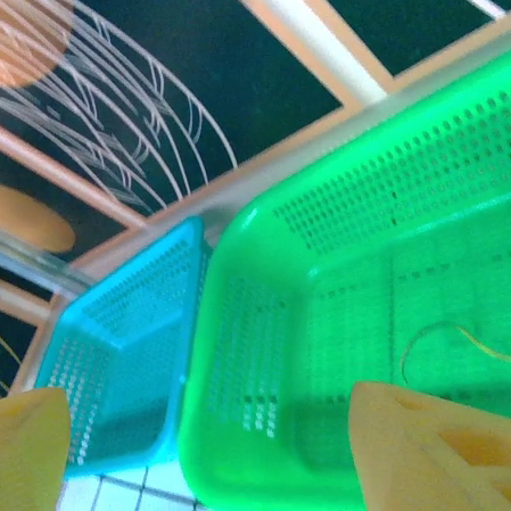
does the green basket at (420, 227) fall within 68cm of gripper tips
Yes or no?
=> Yes
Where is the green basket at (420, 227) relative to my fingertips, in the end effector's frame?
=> Right by 18.4cm, then down by 8.3cm, then forward by 27.3cm
